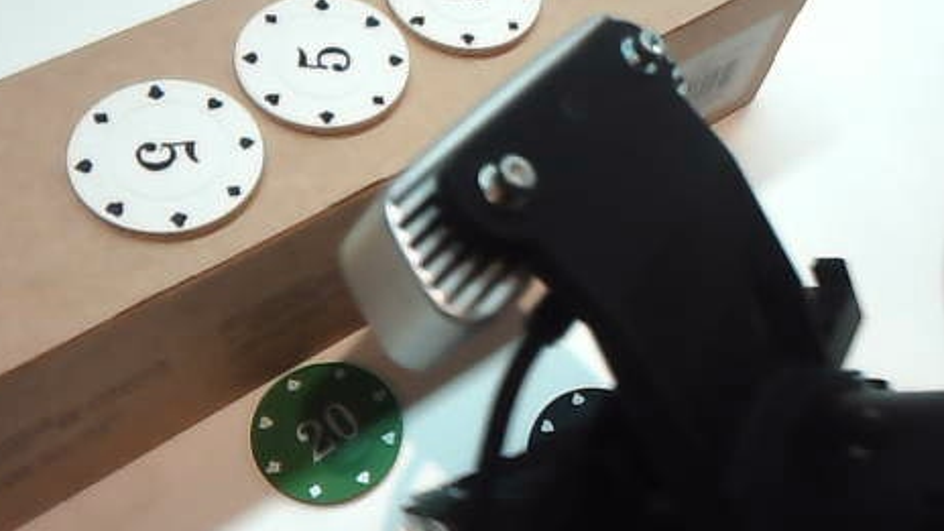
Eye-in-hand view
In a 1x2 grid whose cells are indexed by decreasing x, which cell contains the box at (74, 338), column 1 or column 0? Column 1
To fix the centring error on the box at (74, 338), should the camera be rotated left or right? Left
